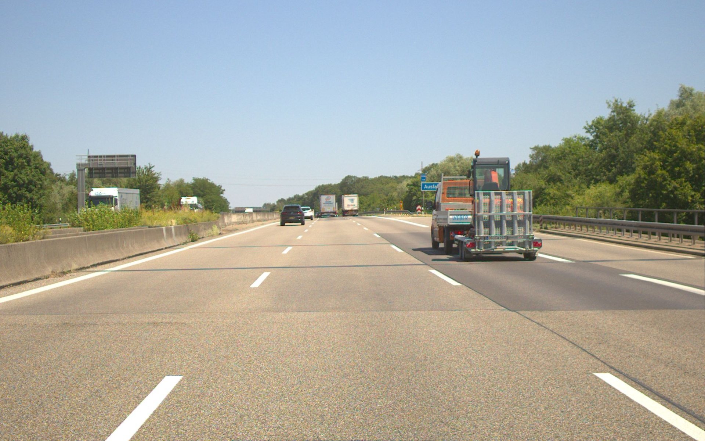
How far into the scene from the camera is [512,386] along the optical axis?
10637 millimetres

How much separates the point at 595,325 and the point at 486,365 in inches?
164

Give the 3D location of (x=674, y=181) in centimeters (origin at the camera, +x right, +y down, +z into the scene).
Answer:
(1441, -153, 5593)

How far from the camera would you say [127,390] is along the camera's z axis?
1041 cm

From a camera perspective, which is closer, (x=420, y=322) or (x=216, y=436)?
(x=216, y=436)

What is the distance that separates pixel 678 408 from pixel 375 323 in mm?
6842

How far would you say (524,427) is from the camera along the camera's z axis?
8.74 m

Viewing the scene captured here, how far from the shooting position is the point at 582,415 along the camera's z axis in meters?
9.16

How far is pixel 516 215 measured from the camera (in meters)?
31.6

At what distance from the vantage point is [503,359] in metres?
12.4

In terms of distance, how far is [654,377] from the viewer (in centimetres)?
1120

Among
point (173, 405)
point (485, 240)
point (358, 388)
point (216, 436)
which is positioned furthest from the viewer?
point (485, 240)

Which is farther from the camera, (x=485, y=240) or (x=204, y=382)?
(x=485, y=240)

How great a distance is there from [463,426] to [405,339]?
18.1 feet

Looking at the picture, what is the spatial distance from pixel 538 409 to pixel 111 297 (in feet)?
42.2

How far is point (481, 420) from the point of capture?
355 inches

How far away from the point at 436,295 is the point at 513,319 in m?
4.37

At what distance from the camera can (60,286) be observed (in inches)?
966

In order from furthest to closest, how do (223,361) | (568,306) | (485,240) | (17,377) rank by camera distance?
(485,240)
(568,306)
(223,361)
(17,377)

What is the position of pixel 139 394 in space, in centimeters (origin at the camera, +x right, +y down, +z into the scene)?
(-171, 145, 1025)

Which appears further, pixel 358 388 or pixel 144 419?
pixel 358 388

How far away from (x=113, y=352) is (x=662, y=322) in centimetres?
721

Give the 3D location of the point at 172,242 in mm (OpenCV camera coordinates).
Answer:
(-6504, 947, 45933)
